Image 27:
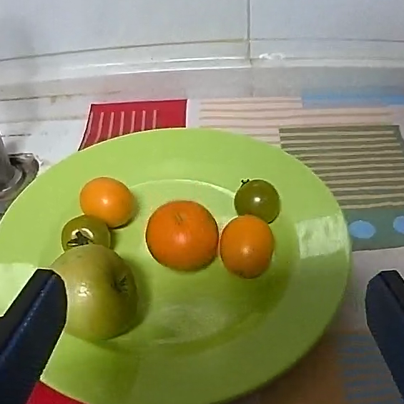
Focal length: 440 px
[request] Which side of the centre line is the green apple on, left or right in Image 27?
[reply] Left.
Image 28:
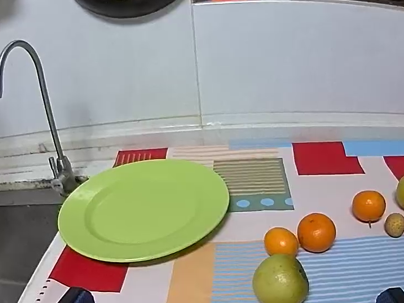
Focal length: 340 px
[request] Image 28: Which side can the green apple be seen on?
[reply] Right.
